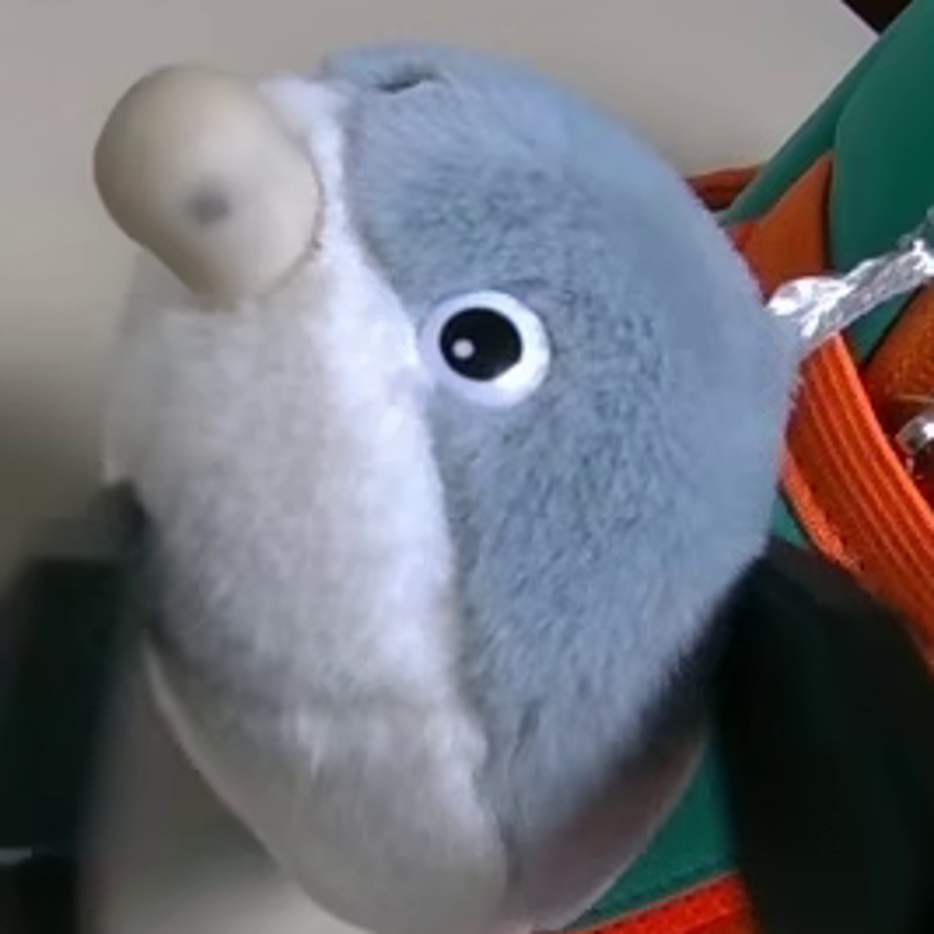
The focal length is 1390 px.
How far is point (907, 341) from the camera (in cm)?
16.0
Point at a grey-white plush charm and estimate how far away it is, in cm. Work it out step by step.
Position in the image: (456, 372)
Endpoints: (147, 512), (776, 482)
Size in the image = √((776 − 147)² + (512 − 482)²) = 630 px
Actual size ≈ 5.4 cm
Depth = focal length × actual size ÷ size in the image = 1390 × 5.4 ÷ 630 = 11.9 cm
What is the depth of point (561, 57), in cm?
41.3
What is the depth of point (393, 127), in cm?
11.7
